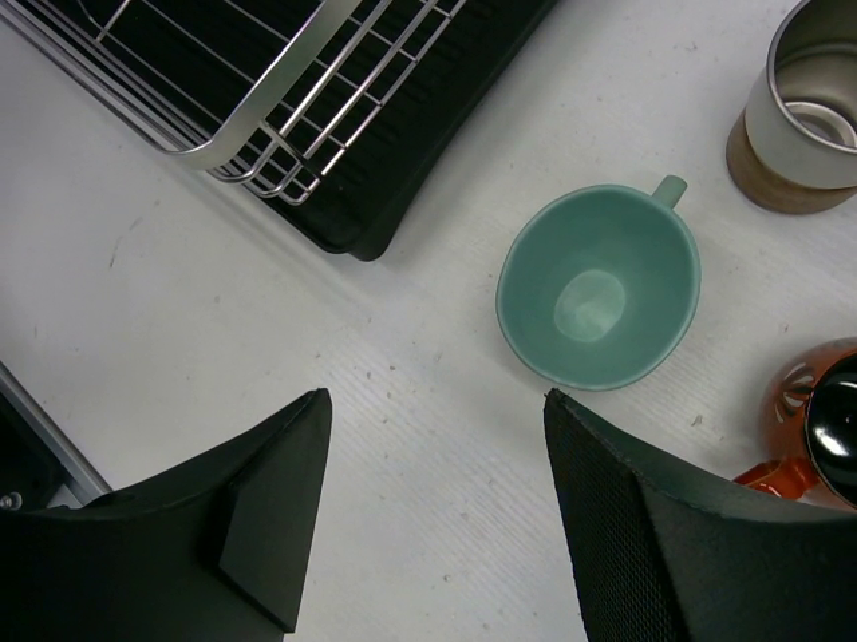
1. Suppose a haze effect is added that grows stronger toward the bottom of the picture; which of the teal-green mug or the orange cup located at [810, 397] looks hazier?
the orange cup
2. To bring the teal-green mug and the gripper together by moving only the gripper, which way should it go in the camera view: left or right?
right
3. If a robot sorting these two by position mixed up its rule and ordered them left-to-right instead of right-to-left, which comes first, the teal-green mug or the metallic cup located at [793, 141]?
the teal-green mug
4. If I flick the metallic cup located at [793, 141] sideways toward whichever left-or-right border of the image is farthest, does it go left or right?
left
